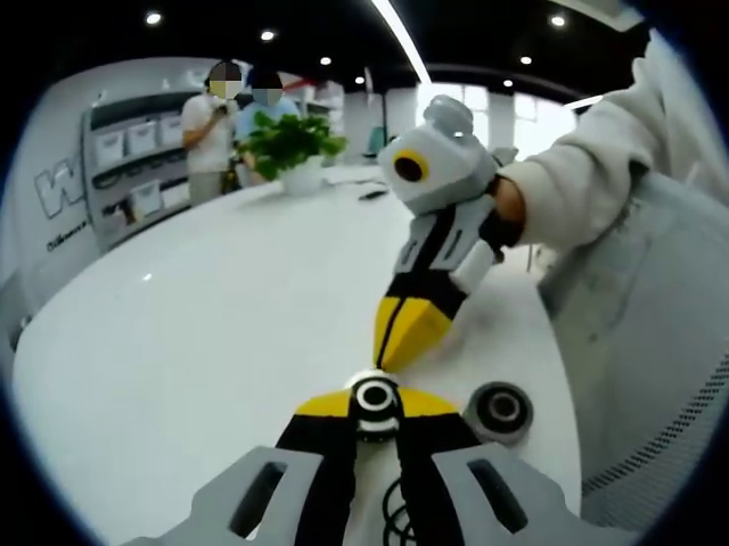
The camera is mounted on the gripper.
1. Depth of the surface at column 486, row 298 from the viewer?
Roughly 22.9 cm
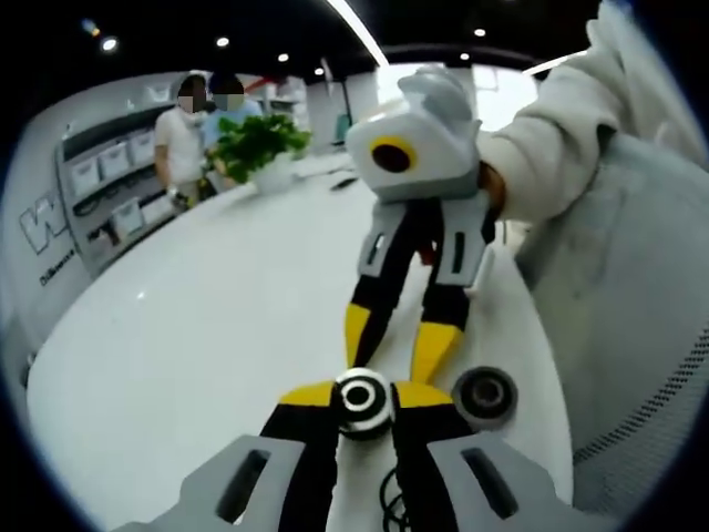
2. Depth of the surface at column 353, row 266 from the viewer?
Roughly 27.2 cm
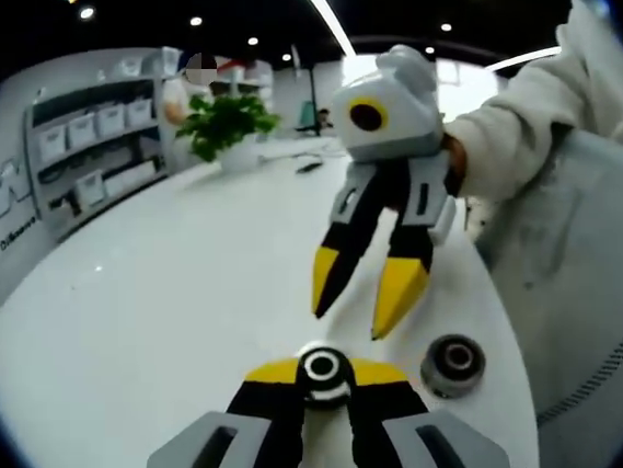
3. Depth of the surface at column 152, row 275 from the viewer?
Roughly 25.2 cm
